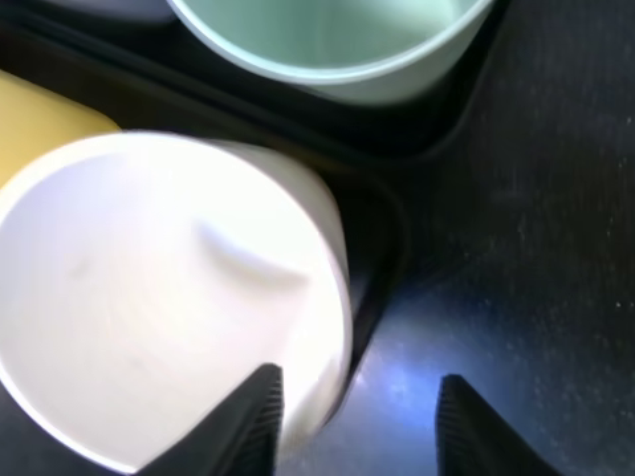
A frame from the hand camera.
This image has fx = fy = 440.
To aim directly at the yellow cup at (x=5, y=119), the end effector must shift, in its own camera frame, up.
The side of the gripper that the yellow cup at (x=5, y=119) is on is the left.
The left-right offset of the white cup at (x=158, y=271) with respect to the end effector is six centimetres to the left.
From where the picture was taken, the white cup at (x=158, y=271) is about twelve centimetres away.
